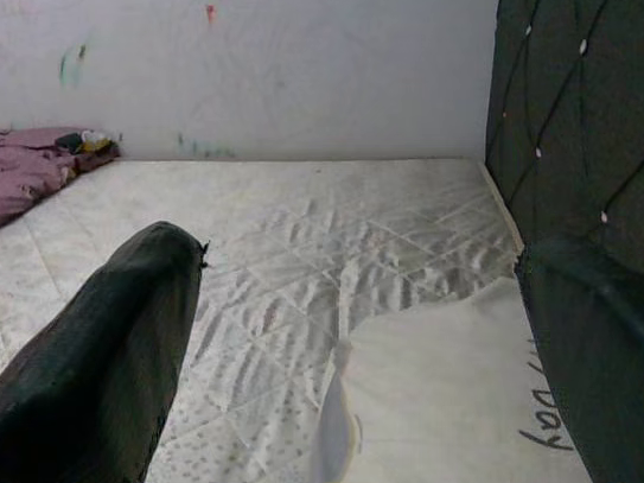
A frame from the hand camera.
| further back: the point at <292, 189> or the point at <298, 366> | the point at <292, 189> |
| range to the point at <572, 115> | 662 mm |
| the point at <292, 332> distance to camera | 700 mm |
